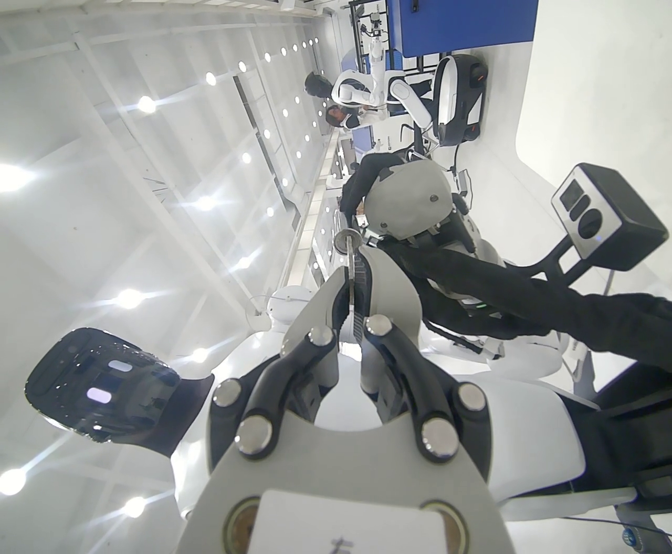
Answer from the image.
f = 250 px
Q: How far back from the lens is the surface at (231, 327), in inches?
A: ~164.2 in
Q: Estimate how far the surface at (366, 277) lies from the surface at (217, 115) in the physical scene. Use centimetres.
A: ~535.1 cm
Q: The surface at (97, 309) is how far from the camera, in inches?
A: ~103.4 in
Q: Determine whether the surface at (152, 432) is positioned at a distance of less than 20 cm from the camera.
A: no
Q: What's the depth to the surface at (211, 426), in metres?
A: ~0.064 m
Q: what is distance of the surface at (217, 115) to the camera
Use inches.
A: ~168.6 in
